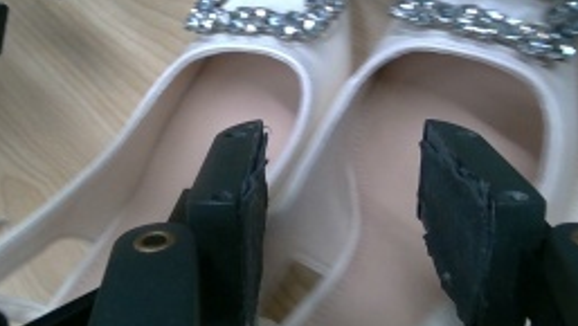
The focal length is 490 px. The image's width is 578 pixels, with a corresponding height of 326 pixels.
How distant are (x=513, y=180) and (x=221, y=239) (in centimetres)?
4.6

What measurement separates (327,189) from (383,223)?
2.4 centimetres

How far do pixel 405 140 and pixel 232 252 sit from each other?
124 millimetres

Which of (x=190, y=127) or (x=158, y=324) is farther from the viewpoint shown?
(x=190, y=127)

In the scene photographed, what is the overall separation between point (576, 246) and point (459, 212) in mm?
19

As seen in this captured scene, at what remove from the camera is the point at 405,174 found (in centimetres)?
18.0

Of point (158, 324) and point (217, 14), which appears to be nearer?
point (158, 324)

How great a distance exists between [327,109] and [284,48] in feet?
0.086

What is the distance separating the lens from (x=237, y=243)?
0.074 m

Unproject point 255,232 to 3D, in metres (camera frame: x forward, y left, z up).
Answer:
(0.084, 0.006, -0.012)

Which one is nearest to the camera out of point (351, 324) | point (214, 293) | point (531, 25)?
point (214, 293)

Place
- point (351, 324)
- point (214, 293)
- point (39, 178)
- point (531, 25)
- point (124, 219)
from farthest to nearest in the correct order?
point (39, 178) > point (124, 219) > point (351, 324) > point (531, 25) > point (214, 293)

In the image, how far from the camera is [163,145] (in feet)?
0.696

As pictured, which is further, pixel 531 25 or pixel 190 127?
pixel 190 127

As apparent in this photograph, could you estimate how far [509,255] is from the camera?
0.074 metres

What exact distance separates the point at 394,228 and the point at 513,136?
0.054 meters

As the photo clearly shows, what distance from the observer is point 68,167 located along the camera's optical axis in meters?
0.231

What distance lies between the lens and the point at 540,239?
0.073m

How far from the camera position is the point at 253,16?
0.552 feet

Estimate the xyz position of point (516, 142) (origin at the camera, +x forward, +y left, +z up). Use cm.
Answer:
(17.1, -8.1, 0.7)

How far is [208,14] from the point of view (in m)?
0.180

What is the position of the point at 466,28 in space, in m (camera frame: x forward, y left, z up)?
(0.147, -0.055, 0.042)

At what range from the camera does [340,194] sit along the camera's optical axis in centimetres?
18.3
